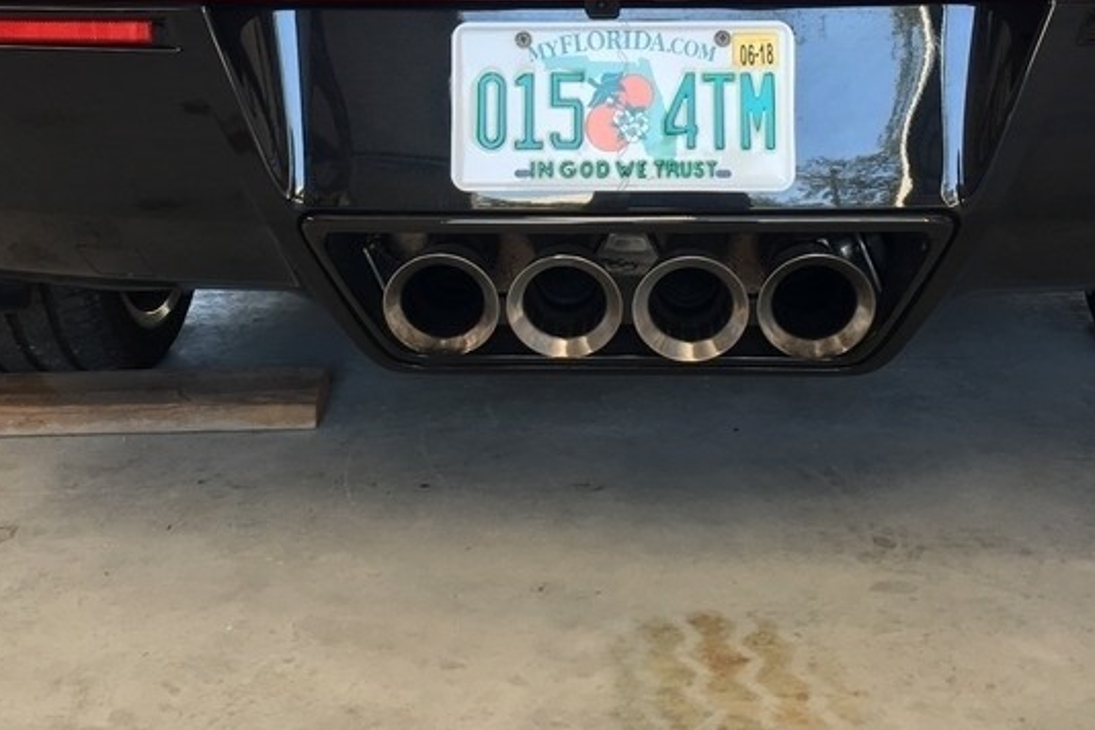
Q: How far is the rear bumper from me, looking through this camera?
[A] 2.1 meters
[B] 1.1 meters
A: A
